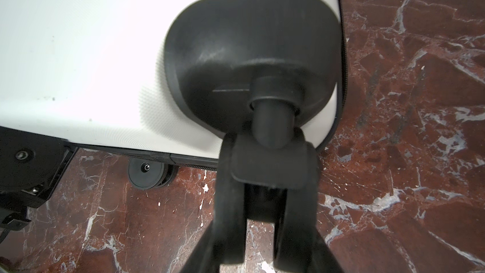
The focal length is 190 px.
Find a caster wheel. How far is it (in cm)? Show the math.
Pixel: (149, 174)
Endpoints: (128, 171), (171, 179)
Size in pixels = sqrt((171 - 128)**2 + (179 - 171)**2) = 44 px
Actual size ~ 6.2 cm
Depth = focal length * actual size / size in pixels = 190 * 6.2 / 44 = 26.8 cm
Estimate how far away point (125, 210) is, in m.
0.322
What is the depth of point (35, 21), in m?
0.132
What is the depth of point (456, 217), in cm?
20.8
